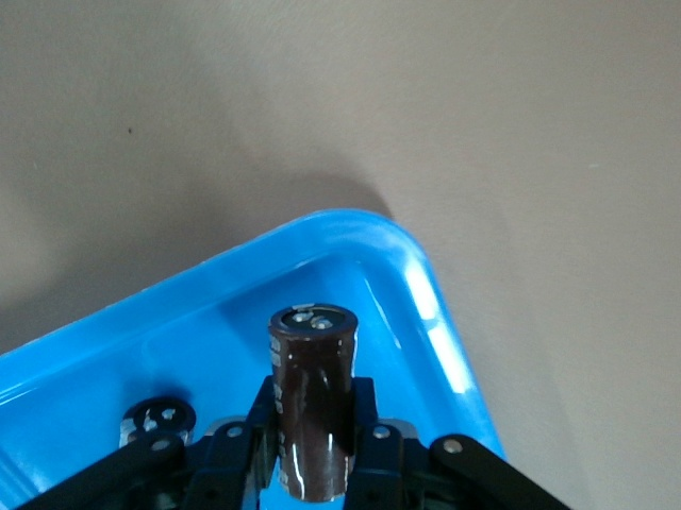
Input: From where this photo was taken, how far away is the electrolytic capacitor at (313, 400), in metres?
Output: roughly 0.129 m
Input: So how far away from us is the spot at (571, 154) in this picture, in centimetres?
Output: roughly 17.7 cm
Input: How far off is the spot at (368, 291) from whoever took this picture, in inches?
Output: roughly 7.2 in
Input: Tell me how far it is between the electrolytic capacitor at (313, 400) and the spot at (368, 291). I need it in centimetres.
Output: roughly 6.5 cm
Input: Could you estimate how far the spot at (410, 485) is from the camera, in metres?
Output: roughly 0.106 m
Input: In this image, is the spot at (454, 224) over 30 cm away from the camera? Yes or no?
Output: no
